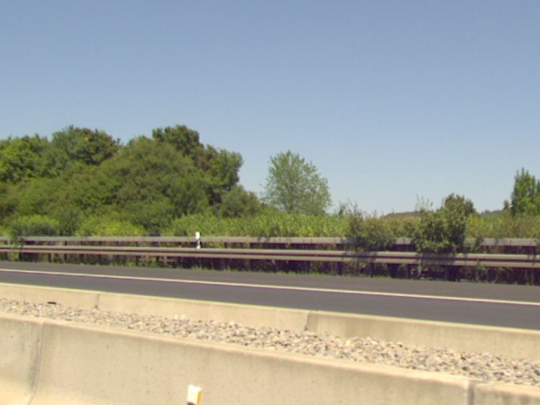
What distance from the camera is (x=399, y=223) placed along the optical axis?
23879 millimetres

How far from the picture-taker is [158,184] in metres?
77.7

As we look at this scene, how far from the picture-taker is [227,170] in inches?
3177

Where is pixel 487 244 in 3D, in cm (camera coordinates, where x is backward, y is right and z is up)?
(-2058, 574, -108)

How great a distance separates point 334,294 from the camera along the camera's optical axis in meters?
17.7

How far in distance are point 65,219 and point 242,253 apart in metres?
52.3

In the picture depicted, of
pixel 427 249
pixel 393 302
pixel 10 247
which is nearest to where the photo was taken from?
pixel 393 302

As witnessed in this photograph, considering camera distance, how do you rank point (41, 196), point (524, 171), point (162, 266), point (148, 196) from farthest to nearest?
point (41, 196)
point (148, 196)
point (524, 171)
point (162, 266)

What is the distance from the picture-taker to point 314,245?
25.1 meters

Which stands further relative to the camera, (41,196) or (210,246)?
(41,196)

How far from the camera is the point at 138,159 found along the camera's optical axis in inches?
3159

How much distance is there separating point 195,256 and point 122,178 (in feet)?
167

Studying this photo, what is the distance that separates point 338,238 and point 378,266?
156cm

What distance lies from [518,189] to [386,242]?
28196 millimetres

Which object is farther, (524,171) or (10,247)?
(524,171)

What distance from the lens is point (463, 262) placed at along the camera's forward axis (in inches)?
821

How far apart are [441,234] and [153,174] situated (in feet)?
194

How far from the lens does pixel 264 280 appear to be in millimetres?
22880

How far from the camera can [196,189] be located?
74.4m

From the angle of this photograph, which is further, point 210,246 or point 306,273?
point 210,246

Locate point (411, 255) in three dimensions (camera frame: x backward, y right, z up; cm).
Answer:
(-2211, 400, -147)

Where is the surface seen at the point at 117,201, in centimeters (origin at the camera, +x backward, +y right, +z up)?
(-7649, -1408, 3)

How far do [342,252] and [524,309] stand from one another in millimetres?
11118
